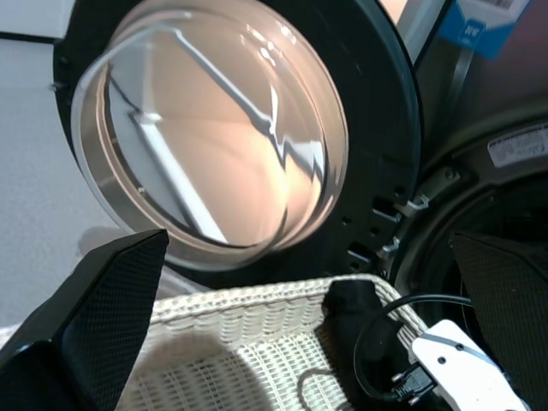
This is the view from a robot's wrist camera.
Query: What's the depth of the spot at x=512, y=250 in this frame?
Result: 0.083 m
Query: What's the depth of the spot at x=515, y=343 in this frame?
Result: 0.083 m
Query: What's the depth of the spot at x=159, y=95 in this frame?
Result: 0.312 m
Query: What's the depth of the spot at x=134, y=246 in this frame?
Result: 0.090 m
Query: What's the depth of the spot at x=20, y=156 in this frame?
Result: 0.790 m
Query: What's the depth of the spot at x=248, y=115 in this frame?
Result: 0.295 m
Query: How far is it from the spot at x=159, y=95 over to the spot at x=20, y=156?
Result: 0.689 m
